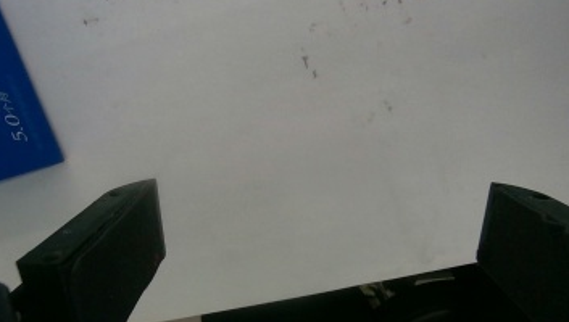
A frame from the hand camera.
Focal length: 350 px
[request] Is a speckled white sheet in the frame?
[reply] Yes
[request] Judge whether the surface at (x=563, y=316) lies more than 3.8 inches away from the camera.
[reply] No
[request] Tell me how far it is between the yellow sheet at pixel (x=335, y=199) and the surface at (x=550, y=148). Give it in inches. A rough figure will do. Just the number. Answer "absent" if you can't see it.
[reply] absent
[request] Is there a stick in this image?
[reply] No
